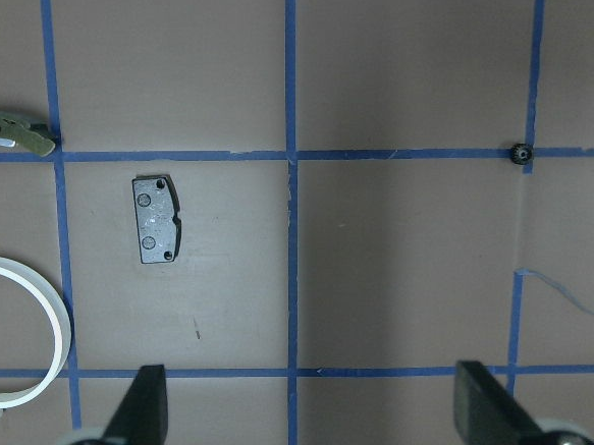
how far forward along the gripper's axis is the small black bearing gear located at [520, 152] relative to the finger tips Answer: 12.8 inches.
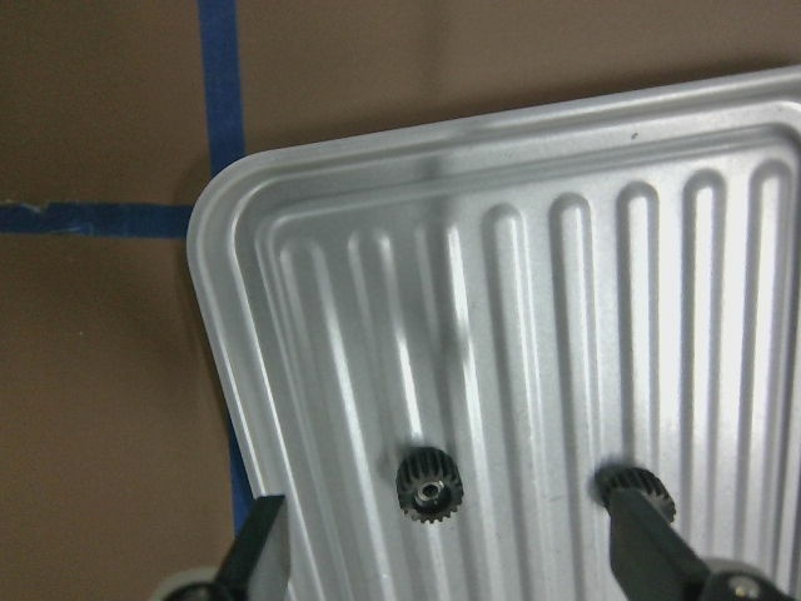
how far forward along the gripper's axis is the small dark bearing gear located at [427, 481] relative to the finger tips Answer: 1.0 inches.
